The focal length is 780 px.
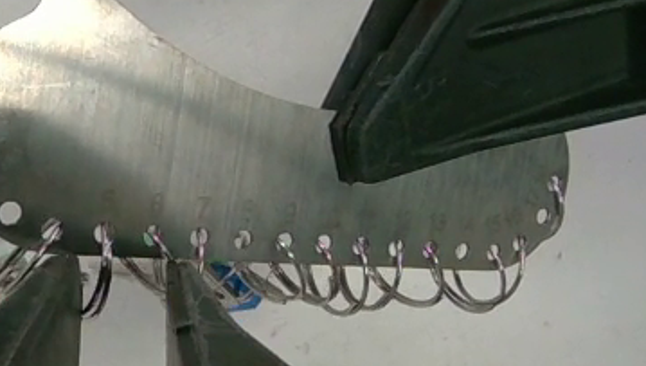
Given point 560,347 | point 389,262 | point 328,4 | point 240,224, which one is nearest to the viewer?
point 240,224

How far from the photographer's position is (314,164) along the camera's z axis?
16.6 cm

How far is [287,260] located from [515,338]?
342 millimetres

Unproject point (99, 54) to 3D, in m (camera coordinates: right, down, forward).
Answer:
(-0.040, -0.023, 0.135)

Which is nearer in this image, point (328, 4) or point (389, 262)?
point (389, 262)

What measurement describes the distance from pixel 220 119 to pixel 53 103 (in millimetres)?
34

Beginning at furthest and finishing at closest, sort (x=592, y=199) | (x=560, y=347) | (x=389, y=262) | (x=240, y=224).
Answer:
1. (x=592, y=199)
2. (x=560, y=347)
3. (x=389, y=262)
4. (x=240, y=224)

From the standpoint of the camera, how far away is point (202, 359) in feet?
0.304

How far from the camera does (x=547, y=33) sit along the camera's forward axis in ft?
0.581

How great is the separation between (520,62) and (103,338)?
24.2 centimetres

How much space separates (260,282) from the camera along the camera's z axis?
0.174m

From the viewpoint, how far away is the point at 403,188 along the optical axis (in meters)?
0.180

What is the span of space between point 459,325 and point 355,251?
299mm

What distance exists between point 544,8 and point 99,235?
10.3 centimetres

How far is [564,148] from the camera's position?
207 millimetres

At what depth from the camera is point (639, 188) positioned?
1.844ft

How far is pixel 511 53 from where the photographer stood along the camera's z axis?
0.173 meters

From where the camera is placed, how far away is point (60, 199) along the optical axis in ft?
0.445

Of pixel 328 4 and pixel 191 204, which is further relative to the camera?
pixel 328 4

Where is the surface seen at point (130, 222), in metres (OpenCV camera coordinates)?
(-0.036, 0.008, 0.144)

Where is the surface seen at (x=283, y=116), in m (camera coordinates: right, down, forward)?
(-0.009, -0.013, 0.159)

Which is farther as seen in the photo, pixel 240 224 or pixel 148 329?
pixel 148 329

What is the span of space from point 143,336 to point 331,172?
0.220 meters
